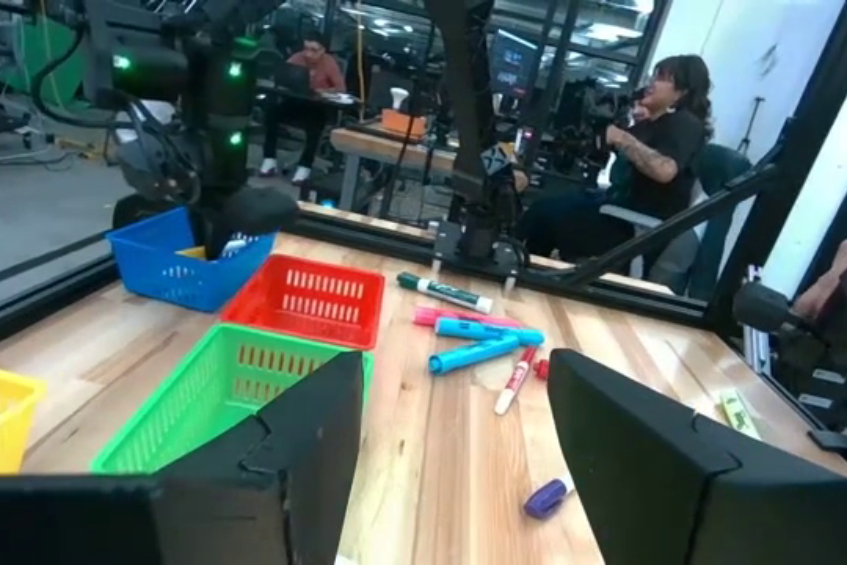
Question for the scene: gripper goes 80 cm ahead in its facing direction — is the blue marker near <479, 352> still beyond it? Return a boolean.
false

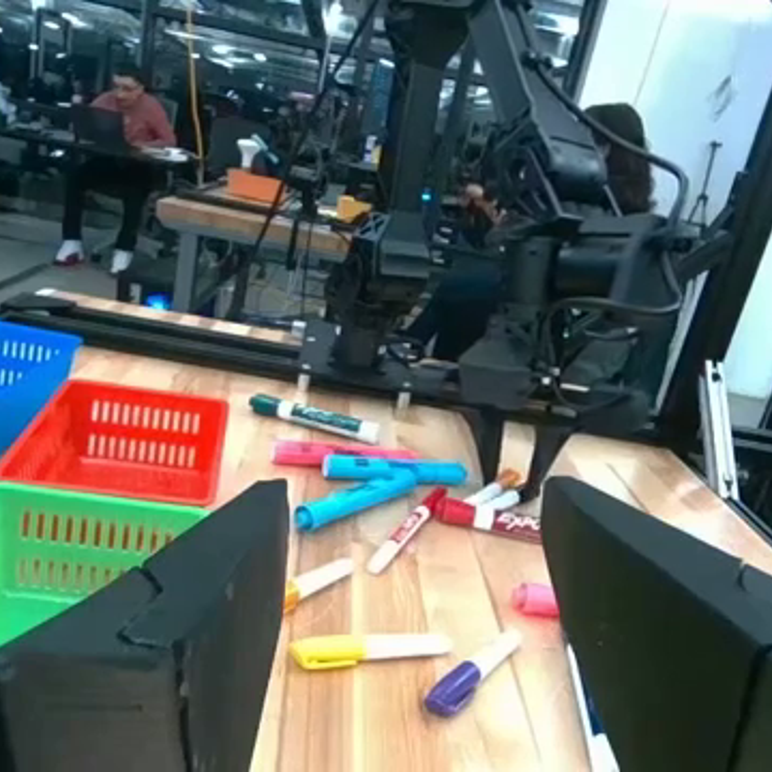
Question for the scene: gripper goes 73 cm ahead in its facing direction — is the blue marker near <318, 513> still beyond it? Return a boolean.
false

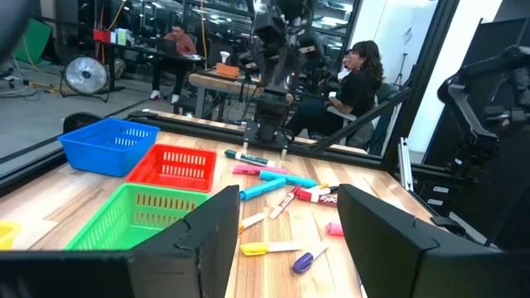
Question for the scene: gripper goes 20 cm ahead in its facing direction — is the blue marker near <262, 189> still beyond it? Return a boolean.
true

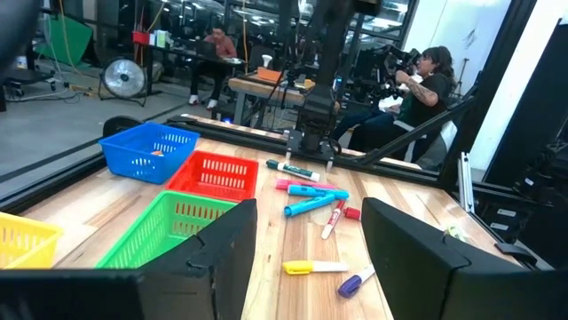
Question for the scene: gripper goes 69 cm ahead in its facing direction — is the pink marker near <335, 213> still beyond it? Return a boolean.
false

